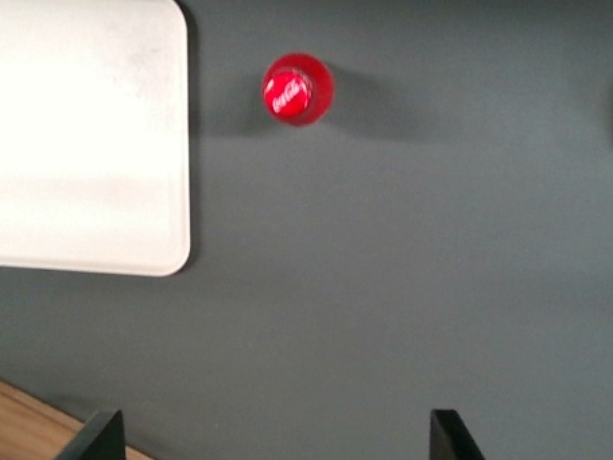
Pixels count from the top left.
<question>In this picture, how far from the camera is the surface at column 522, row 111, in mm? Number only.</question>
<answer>472</answer>
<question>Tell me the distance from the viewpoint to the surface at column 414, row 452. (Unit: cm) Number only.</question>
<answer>57.8</answer>
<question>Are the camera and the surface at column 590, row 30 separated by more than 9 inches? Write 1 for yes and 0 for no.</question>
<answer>1</answer>
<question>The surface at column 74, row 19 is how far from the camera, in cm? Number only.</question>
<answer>45.9</answer>
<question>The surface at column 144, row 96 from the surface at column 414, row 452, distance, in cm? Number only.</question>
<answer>47.2</answer>
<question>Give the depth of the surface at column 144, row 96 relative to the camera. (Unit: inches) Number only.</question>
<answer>18.8</answer>
